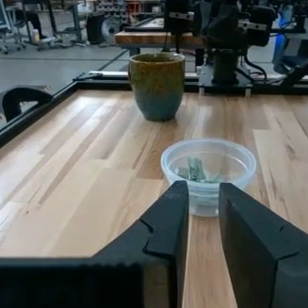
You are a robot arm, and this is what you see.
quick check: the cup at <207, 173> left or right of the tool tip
right
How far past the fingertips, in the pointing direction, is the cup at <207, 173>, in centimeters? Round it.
27 cm
